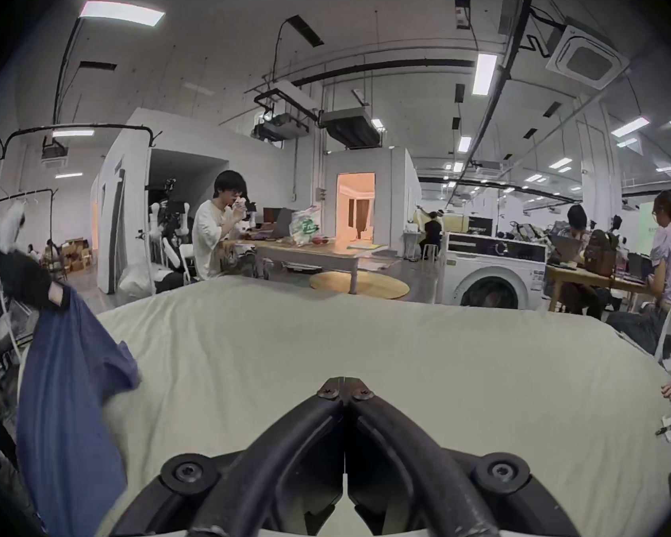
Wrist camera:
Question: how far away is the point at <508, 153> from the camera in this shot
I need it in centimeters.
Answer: That's 556.9 centimeters.

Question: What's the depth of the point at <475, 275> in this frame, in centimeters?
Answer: 102.5 centimeters from the camera.

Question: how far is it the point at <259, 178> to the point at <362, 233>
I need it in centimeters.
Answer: ~338.7 centimeters

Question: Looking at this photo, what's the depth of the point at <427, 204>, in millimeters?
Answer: Depth: 7028 millimeters.

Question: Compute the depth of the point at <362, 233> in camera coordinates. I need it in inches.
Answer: Somewhere near 269.5 inches.

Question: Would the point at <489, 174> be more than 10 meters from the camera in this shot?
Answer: No.

